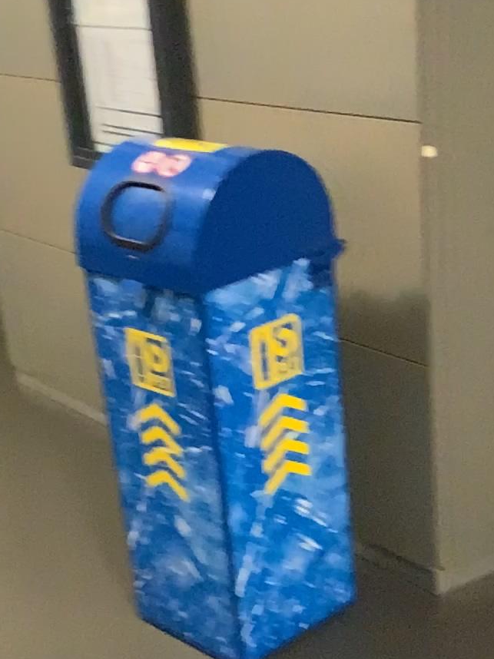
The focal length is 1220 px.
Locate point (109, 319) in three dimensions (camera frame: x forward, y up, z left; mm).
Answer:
(2556, 20, 284)

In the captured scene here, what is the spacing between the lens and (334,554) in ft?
8.75

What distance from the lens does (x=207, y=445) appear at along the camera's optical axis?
8.05 feet

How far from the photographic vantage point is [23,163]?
12.9 ft

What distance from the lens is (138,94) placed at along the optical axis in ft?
10.7

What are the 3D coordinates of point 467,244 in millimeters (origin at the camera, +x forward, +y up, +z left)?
(2542, 175, -455)

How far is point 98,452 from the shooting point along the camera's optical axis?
3790 millimetres

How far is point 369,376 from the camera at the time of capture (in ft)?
9.13

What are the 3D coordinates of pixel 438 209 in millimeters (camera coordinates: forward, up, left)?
(2485, 240, -386)

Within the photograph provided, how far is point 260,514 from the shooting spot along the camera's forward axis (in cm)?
250

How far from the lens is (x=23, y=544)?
323 cm

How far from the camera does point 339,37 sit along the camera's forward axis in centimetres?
256
